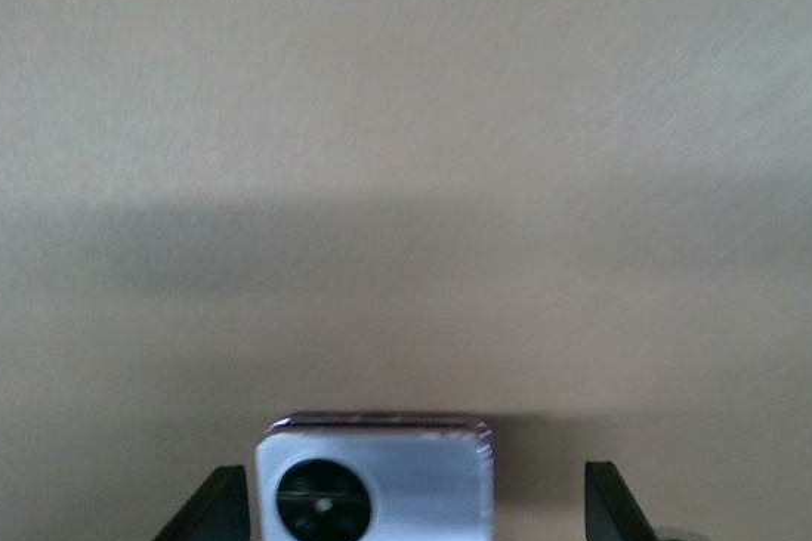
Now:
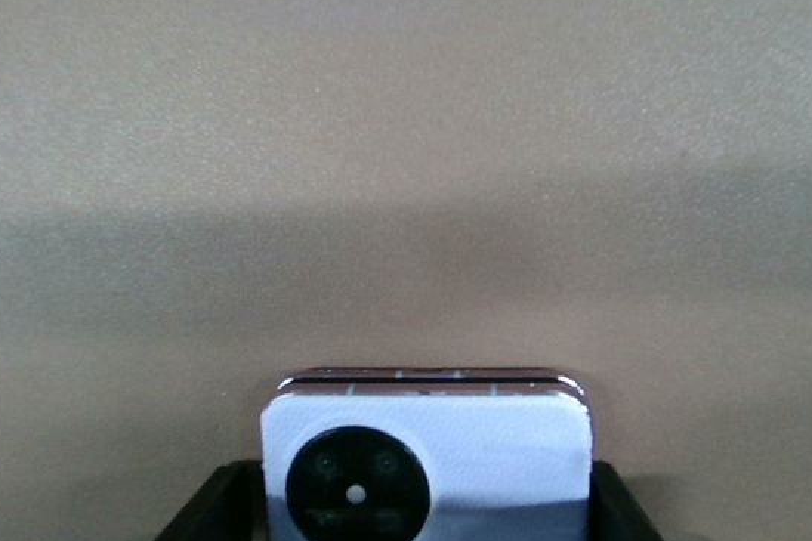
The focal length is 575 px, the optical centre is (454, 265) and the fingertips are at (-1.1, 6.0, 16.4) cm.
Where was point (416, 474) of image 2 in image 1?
[364, 491]
